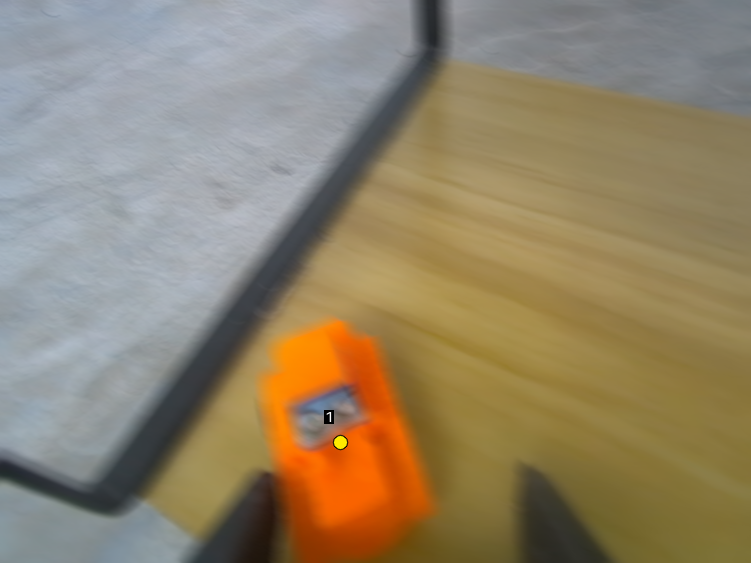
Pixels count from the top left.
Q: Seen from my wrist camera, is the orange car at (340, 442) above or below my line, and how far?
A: up by 1.3 cm
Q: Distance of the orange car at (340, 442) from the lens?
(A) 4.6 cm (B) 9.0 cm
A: (B)
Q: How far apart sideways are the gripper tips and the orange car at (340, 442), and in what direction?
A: left by 1.1 cm
